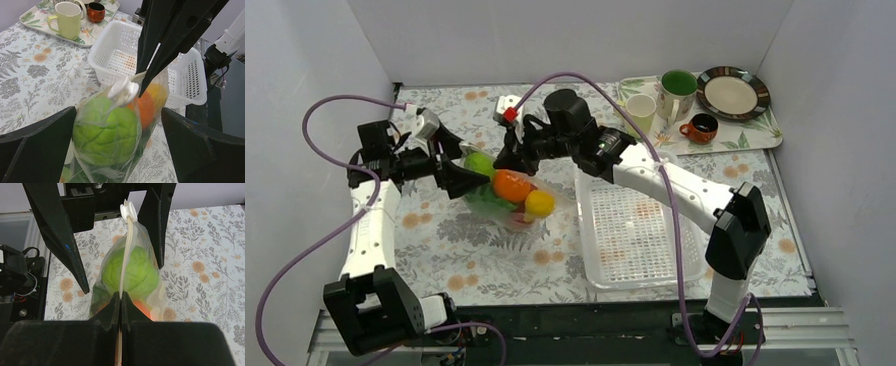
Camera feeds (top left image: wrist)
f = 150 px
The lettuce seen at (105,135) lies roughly 4.0 cm from the fingertips.
